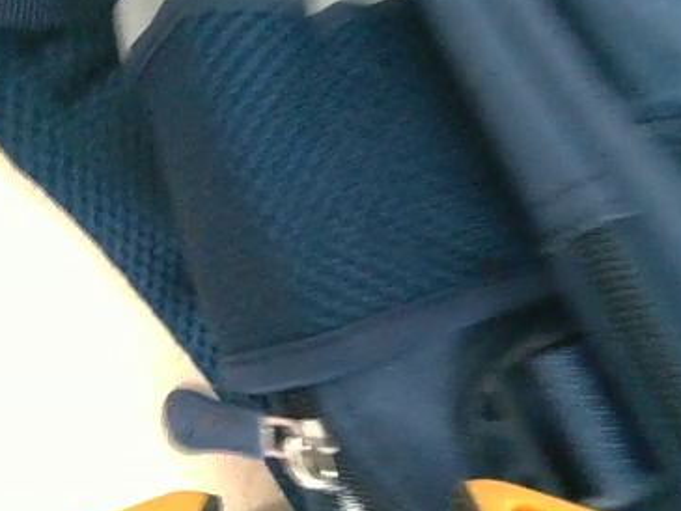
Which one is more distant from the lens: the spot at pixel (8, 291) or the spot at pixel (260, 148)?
The spot at pixel (8, 291).
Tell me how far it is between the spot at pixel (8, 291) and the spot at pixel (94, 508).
0.060 m.
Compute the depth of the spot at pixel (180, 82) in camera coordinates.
0.130 m.
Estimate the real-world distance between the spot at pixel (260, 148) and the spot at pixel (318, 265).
0.023 m.
